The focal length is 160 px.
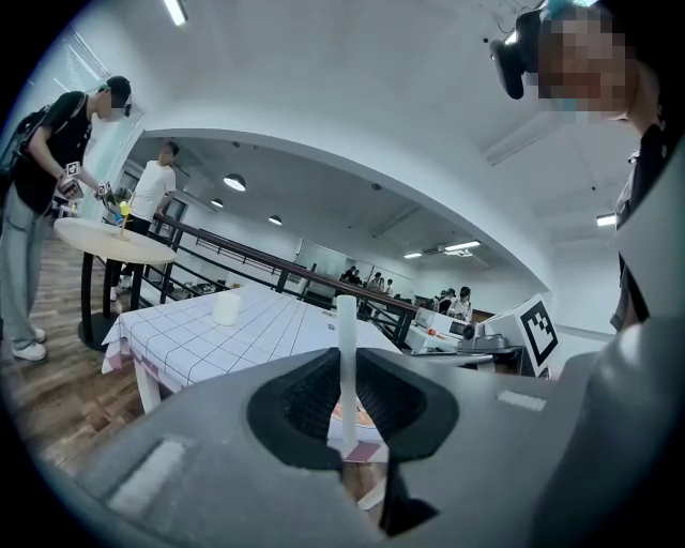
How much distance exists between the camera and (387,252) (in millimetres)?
5391

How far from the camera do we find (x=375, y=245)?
5346mm

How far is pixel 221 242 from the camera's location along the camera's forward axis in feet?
4.145

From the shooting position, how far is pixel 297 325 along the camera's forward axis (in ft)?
2.307

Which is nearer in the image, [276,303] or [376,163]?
[276,303]

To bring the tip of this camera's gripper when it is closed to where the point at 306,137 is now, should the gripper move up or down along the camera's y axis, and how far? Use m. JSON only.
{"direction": "up", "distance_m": 1.418}

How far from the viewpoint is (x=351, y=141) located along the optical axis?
1.413 meters

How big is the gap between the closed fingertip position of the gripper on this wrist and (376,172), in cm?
173.8

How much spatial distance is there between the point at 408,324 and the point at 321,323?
3.349 ft

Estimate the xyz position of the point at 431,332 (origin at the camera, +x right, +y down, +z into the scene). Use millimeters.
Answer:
(962, 672, 1596)

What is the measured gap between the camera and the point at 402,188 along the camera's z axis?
154.9 centimetres

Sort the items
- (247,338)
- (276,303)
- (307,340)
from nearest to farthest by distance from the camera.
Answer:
(247,338) < (307,340) < (276,303)

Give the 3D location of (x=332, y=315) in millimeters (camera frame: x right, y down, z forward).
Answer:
(-88, 313, 1133)

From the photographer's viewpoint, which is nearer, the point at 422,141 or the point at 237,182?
the point at 422,141

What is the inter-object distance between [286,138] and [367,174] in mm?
923

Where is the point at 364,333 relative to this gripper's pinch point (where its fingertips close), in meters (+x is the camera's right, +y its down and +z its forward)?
(0.116, 0.334, 0.858)

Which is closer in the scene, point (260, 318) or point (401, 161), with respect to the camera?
point (260, 318)

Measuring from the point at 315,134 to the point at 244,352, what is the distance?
1.913 m

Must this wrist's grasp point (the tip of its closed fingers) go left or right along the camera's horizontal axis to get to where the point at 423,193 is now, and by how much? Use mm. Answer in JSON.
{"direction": "right", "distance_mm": 814}

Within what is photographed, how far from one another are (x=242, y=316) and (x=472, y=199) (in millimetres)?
2516

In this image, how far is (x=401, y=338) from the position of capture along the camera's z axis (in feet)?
4.894

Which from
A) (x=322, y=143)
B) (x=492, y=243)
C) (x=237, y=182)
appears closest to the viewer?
(x=322, y=143)

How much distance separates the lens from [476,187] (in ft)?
5.396

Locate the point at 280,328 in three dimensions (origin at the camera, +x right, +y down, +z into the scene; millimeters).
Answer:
(-258, 230, 611)

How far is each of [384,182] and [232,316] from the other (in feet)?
5.718

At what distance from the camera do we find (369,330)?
1.079 metres

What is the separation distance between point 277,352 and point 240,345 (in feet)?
0.365
